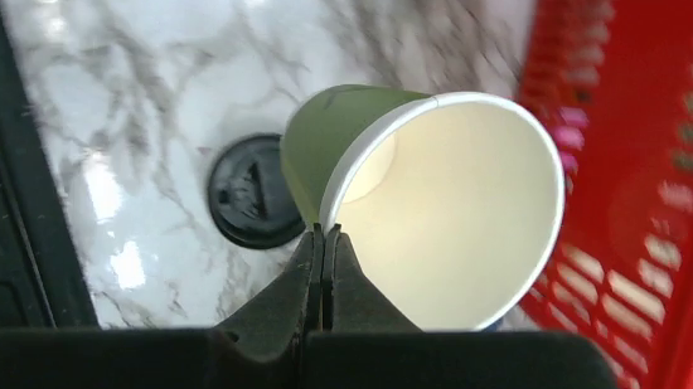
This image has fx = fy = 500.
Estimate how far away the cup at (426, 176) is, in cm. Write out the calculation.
Actual size ≈ 10.6 cm
Edges: (332, 88), (534, 277)
Size in the image = √((534 - 332)² + (277 - 88)²) = 277 px
Depth = focal length · actual size / size in the image = 500 · 10.6 / 277 = 19.1 cm
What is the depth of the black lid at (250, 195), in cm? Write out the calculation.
Actual size ≈ 8.5 cm
Edges: (236, 143), (265, 248)
Size in the image = √((265 - 236)² + (248 - 143)²) = 109 px
Depth = focal length · actual size / size in the image = 500 · 8.5 / 109 = 39.0 cm
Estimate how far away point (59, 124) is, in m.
0.356
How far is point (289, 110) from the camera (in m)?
0.398
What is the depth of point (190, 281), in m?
0.405
